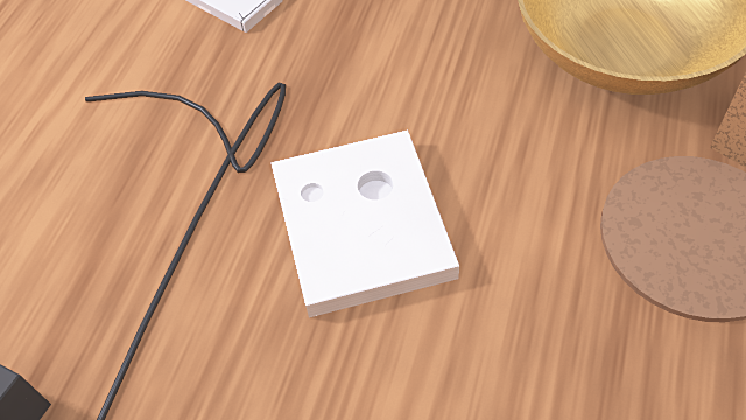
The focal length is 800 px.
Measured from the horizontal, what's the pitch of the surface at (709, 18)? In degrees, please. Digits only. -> 42
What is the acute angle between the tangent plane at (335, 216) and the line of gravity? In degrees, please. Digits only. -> 90
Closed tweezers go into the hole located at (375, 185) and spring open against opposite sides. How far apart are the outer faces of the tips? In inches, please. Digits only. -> 0.8
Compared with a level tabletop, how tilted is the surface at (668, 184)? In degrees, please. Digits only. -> 0
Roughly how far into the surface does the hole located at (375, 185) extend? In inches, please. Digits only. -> 0.4
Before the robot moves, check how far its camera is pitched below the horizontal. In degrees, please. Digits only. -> 56
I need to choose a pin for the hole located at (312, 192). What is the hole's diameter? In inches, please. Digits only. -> 0.5
